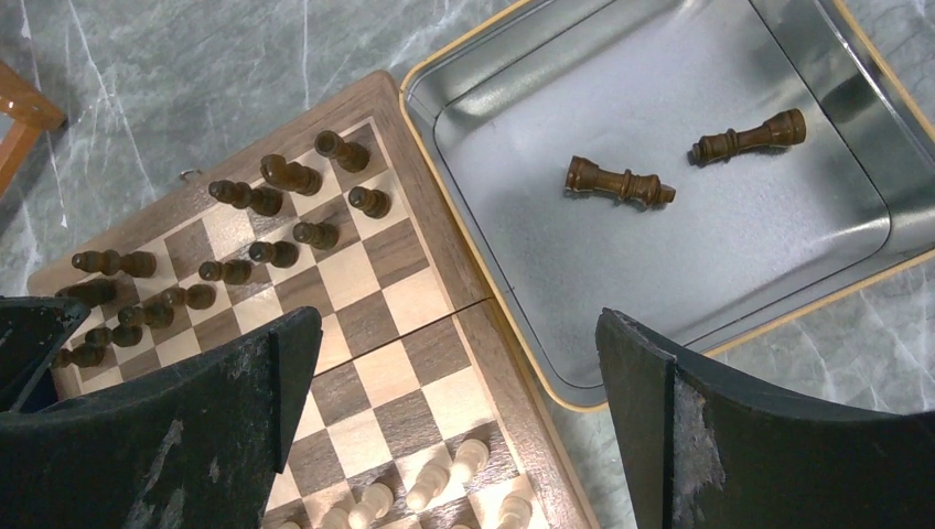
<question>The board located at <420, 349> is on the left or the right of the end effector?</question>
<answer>left</answer>
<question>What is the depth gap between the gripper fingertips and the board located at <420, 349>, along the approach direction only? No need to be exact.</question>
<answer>5 cm</answer>
